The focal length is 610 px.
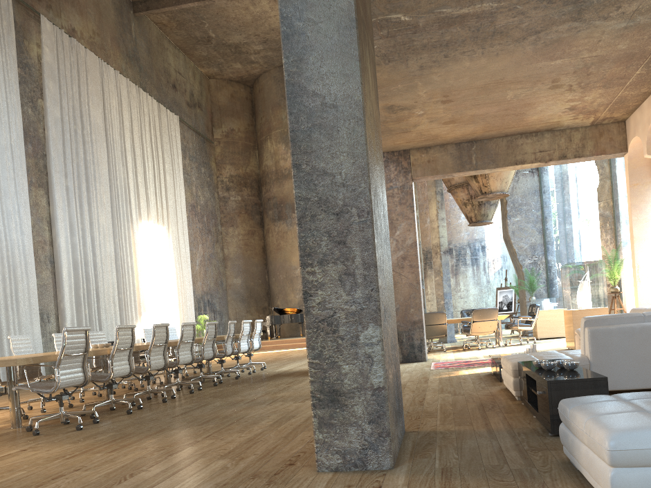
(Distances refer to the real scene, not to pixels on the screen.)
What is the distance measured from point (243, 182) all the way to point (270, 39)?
5989mm

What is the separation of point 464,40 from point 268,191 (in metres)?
20.0

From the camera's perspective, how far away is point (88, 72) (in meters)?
17.1

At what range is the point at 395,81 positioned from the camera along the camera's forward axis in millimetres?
8129

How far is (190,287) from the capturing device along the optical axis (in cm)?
2181

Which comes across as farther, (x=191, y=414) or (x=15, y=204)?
(x=15, y=204)

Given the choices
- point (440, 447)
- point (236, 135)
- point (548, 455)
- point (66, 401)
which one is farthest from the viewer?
point (236, 135)

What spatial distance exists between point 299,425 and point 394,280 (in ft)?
20.6

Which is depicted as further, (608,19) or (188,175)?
(188,175)

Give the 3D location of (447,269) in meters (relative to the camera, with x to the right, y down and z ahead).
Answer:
(3.42, 0.73, 17.00)

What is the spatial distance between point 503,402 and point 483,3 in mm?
3888

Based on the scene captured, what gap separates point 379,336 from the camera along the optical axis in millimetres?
3391

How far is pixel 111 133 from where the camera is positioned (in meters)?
17.8

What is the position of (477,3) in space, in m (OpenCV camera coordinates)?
(1.49, -2.33, 6.33)

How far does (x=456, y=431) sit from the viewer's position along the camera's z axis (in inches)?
166

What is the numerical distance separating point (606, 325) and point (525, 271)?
11847 mm

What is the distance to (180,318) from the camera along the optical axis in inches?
814

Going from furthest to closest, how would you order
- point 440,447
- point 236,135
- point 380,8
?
1. point 236,135
2. point 380,8
3. point 440,447

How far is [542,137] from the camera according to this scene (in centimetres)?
1087

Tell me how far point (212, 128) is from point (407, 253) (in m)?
17.6

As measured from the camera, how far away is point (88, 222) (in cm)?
1608

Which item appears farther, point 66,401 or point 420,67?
point 66,401

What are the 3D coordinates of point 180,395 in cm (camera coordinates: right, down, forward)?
(-205, 213, 844)
